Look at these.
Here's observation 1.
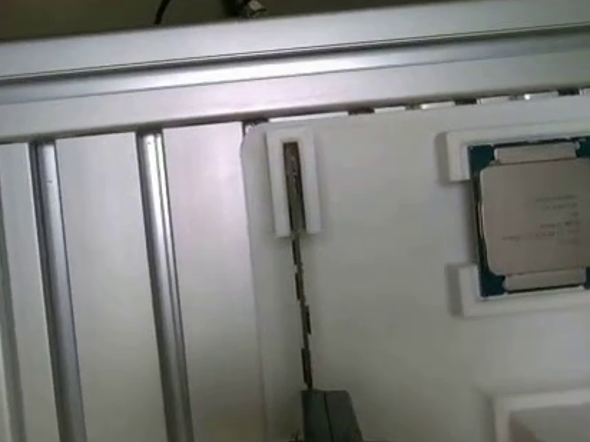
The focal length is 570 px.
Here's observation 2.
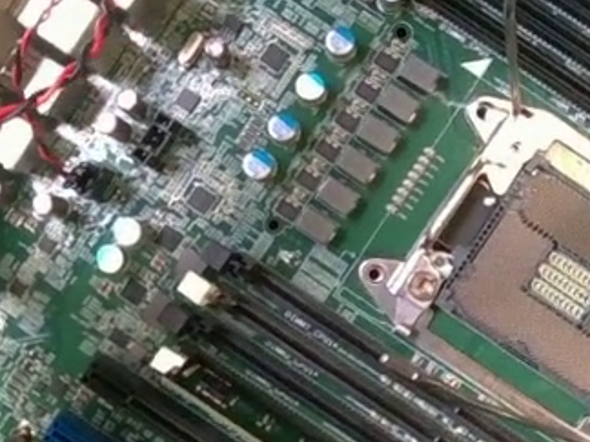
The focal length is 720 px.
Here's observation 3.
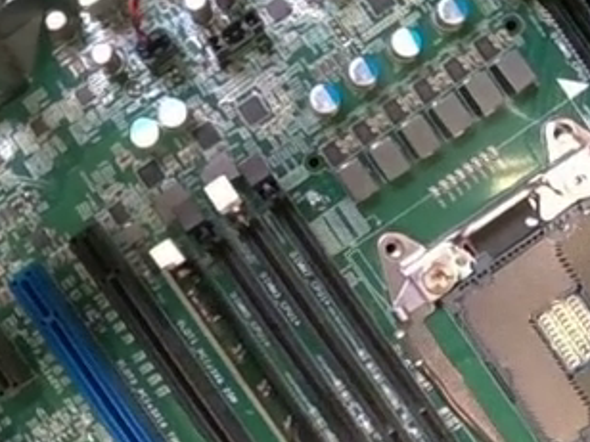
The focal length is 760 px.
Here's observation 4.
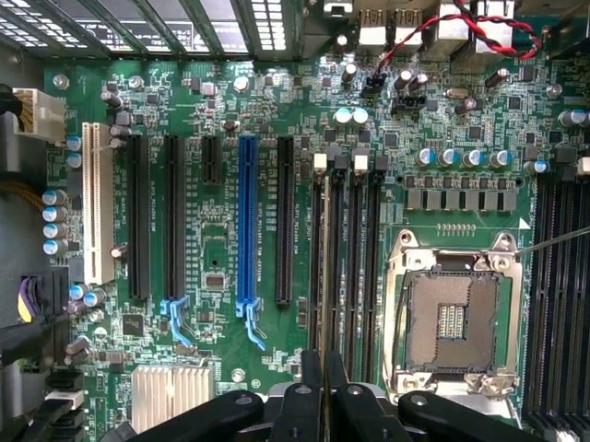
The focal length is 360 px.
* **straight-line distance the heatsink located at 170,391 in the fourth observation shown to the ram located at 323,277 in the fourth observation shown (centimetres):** 10.8
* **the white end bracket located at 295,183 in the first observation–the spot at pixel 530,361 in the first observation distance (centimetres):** 10.9
